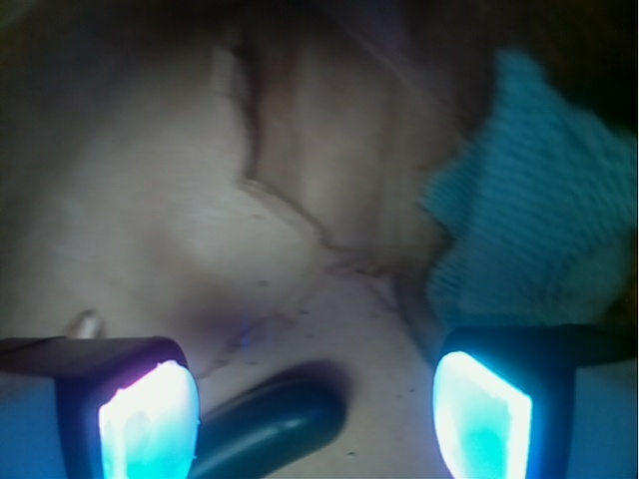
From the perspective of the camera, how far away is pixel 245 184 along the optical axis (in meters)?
0.10

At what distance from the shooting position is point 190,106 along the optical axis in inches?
3.68

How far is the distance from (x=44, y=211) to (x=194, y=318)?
2.24 inches

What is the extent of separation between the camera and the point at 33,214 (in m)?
0.10

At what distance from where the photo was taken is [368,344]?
0.326 feet

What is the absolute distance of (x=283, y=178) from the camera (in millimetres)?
93

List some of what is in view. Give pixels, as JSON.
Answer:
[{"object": "cloth", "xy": [524, 214]}]

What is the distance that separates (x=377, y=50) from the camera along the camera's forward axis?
0.09 metres

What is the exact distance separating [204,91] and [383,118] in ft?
0.17

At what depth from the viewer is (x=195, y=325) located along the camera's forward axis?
10.0cm

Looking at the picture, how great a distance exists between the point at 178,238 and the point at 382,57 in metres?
0.08

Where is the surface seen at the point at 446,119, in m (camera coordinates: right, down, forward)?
(0.040, -0.035, 0.090)

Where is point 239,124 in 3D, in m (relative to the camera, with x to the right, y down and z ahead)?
(-0.019, -0.035, 0.094)

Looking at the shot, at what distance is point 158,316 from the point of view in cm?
10.0

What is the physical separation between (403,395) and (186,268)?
0.254 ft
